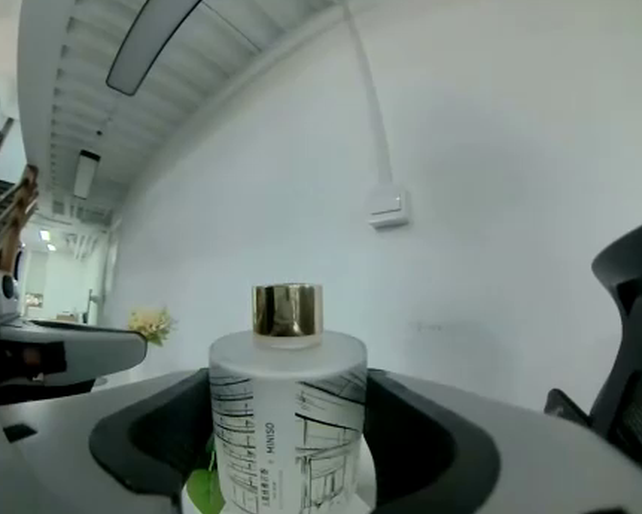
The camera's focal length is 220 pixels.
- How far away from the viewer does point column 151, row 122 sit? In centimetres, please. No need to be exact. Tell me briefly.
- Point column 151, row 122 is at a depth of 155 centimetres.
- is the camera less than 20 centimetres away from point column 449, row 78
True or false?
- false
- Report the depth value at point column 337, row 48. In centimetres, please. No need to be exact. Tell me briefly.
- The depth of point column 337, row 48 is 78 centimetres.
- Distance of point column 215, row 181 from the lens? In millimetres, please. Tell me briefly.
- The depth of point column 215, row 181 is 1035 millimetres.
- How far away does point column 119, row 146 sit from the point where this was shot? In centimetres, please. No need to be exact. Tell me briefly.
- Point column 119, row 146 lies at roughly 171 centimetres from the camera.
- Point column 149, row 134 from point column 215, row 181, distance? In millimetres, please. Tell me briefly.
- The distance from point column 149, row 134 to point column 215, row 181 is 1583 millimetres.
